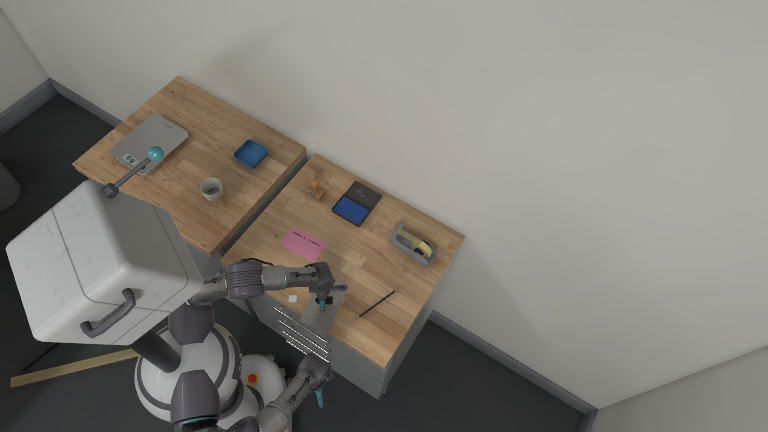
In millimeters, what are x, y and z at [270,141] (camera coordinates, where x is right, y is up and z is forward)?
(-402, 264, 1781)

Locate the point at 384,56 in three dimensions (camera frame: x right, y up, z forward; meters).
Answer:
(0.001, 0.390, 1.229)

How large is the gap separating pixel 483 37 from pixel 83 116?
2593 mm

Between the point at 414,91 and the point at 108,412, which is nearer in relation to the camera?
the point at 414,91

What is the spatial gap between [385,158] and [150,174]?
0.80 meters

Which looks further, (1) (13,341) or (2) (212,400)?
(1) (13,341)

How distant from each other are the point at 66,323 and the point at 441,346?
1797 millimetres

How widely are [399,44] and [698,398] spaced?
1.27 m

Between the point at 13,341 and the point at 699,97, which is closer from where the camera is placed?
the point at 699,97

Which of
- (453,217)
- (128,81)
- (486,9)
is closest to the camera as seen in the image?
(486,9)

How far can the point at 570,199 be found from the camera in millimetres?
1246

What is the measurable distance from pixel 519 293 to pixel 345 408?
0.92m

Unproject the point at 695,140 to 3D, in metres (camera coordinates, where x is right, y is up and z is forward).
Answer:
(0.584, 0.142, 0.943)

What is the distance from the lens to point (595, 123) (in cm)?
103.7

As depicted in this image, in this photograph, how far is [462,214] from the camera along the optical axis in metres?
1.56

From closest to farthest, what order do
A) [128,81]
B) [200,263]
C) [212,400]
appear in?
[212,400], [200,263], [128,81]

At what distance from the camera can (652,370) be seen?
1633mm

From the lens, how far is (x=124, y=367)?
2154 mm

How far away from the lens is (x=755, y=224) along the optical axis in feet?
3.31

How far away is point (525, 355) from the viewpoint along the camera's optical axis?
6.857ft

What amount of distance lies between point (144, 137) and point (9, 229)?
1.26 metres

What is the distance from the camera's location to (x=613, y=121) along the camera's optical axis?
101.0 cm

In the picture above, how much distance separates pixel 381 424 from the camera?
2104 mm
